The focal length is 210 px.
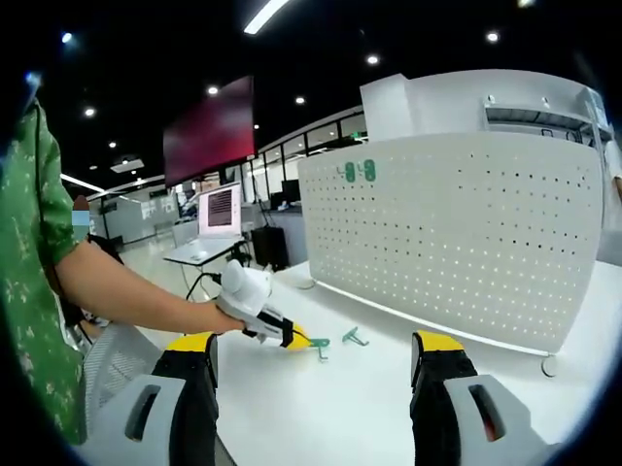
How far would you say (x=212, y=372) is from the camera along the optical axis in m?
0.075

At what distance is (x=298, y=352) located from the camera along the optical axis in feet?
1.145

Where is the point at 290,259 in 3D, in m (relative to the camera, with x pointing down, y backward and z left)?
(0.263, -2.769, 0.331)

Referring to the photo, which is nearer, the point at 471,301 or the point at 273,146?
the point at 471,301

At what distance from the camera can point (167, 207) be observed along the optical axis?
181.71 inches

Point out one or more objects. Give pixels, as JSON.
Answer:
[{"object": "green patterned sleeve", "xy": [60, 218]}]

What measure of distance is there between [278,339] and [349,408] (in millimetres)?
157

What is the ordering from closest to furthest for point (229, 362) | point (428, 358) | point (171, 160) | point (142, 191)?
point (428, 358) < point (229, 362) < point (171, 160) < point (142, 191)

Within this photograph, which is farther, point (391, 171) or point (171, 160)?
point (171, 160)

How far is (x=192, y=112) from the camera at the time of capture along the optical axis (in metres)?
0.663

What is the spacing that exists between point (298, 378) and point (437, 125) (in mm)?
2912

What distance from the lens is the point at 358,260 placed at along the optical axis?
478 millimetres

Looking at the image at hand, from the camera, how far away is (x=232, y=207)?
82.7 centimetres

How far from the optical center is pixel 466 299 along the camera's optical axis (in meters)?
0.288

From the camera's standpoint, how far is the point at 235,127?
24.53 inches

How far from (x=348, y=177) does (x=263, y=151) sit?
5.525 m

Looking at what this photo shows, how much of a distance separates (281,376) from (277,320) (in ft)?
0.334

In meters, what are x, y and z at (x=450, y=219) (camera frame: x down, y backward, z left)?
(-0.034, -0.290, -0.228)
